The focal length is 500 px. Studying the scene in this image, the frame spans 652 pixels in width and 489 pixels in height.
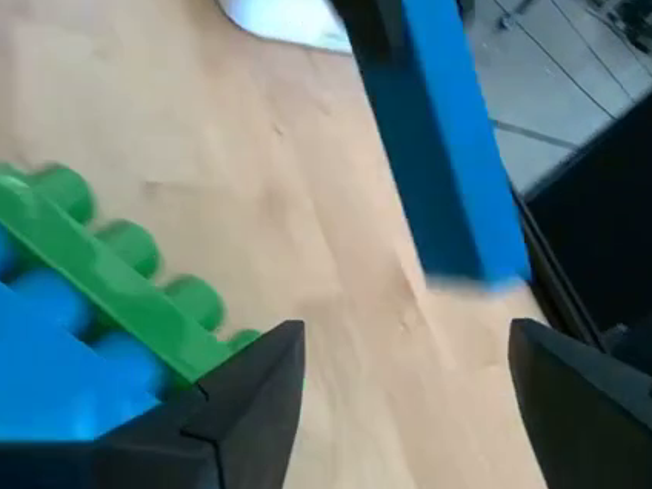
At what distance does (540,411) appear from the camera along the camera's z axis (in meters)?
0.084

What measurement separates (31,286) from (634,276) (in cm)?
132.5

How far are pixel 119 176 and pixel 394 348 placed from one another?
15.4 centimetres

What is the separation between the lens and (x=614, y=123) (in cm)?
128.2

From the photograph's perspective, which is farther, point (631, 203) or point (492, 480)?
point (631, 203)

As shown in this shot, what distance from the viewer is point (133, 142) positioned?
24.7 cm

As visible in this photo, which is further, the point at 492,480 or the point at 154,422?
the point at 492,480

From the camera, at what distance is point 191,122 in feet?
0.901

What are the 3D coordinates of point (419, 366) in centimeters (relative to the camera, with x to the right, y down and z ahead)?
(4.8, 6.3, 25.4)

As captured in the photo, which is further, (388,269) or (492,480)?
(388,269)

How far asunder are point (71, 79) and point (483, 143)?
0.220 meters

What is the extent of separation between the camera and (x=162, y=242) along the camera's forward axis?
22.3 centimetres

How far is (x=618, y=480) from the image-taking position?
0.207ft

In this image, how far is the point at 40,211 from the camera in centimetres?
16.9

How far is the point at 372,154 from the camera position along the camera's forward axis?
13.52 inches

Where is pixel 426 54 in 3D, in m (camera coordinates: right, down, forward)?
(0.022, -0.041, 0.107)

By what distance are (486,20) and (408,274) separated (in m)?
3.727
